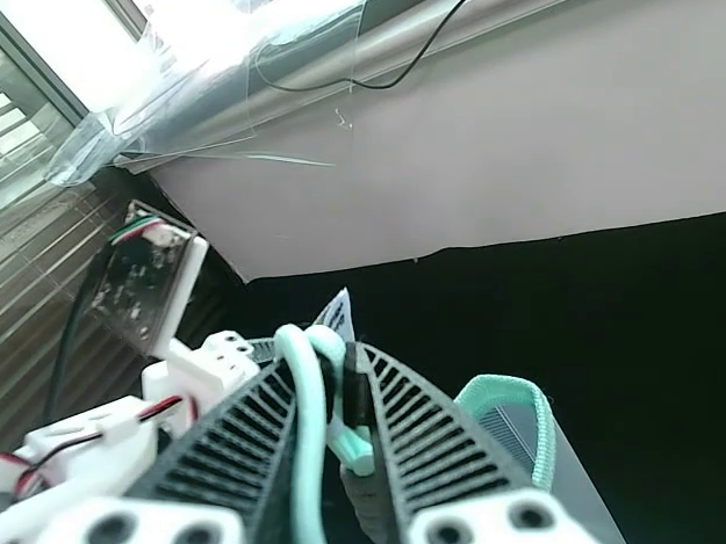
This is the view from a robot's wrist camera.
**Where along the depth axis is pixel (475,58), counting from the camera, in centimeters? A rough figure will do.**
44 cm.

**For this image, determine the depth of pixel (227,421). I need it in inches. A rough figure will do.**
4 in.

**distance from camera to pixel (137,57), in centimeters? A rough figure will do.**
69 cm.

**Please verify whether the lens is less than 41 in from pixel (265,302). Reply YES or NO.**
YES.

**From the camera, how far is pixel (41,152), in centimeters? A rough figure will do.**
68 cm.

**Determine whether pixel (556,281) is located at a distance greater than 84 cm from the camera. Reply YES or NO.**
NO.

